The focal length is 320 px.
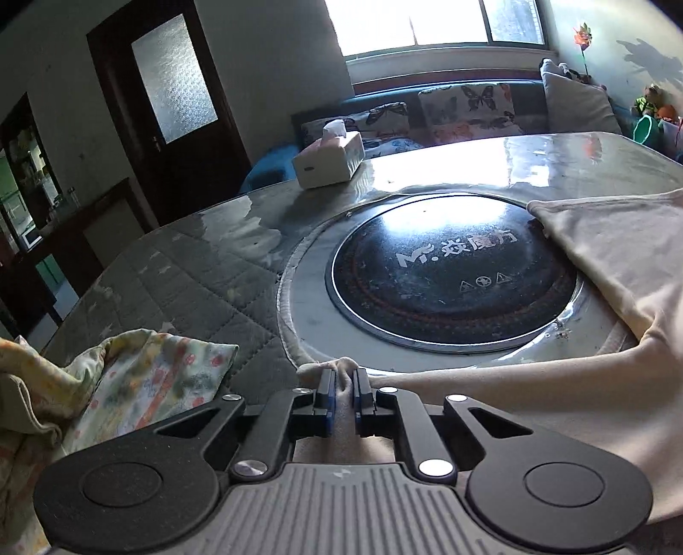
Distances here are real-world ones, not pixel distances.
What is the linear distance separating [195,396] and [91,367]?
0.138 meters

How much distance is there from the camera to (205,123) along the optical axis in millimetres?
1954

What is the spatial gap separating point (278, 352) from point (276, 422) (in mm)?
139

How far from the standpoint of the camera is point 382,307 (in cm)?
23.0

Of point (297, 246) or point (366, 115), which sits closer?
point (297, 246)

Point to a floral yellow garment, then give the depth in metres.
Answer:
[128, 384], 0.213 metres

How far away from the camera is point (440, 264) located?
0.253 m

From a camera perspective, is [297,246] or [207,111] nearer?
[297,246]

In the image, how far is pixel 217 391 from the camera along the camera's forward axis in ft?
0.640

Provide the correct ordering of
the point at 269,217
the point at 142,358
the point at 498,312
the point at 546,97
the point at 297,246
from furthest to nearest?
the point at 546,97
the point at 269,217
the point at 297,246
the point at 142,358
the point at 498,312

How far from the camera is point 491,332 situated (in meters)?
0.186

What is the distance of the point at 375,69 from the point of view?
2.014 metres

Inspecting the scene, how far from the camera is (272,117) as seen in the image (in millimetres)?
1725

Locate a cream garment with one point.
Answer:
(534, 384)

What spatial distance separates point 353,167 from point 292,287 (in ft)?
0.902

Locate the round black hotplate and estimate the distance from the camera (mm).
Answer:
(453, 273), 239 mm

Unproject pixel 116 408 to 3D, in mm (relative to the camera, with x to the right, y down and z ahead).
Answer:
(-183, 87, 196)

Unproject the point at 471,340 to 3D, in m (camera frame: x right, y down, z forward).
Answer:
(0.080, 0.025, 0.186)

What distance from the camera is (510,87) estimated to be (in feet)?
4.769

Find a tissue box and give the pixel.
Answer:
[329, 160]

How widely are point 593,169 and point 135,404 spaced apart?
0.609 metres
